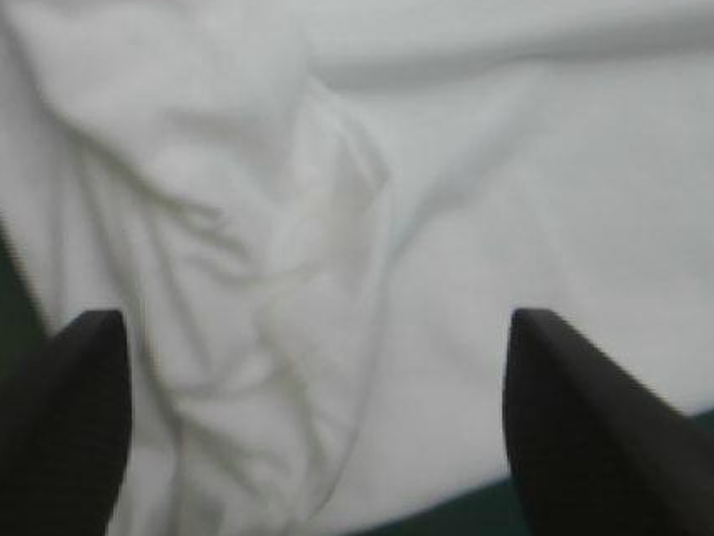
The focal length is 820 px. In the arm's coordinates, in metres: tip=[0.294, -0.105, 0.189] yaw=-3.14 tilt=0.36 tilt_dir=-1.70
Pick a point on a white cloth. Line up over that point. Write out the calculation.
White cloth: pixel (319, 79)
Going straight down, the gripper lands at: (300, 260)
Error right in the image ~ 0.006 m
Error up in the image ~ 0.051 m
Image right, in the arm's axes = (cos(yaw), sin(yaw)) = (cos(-3.14), sin(-3.14)) = (-1.000, -0.002)
Image up, in the arm's axes = (-sin(yaw), cos(yaw)) = (0.002, -1.000)
Move = error right * image right + error up * image up = 0.006 * (-1.000, -0.002) + 0.051 * (0.002, -1.000) = (-0.006, -0.051) m
Target = tip + move = (0.294, -0.105) + (-0.006, -0.051) = (0.288, -0.156) m
Distance to move = sqrt((-0.006)**2 + (-0.051)**2) = 0.051 m
Already lined up (within 0.02 m)? 0.051 >= 0.02, so no
